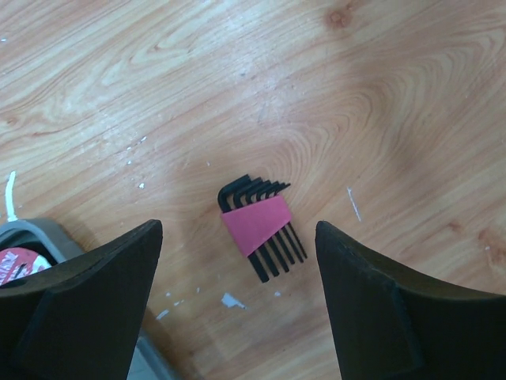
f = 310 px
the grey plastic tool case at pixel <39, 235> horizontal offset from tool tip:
9.7 cm to the left
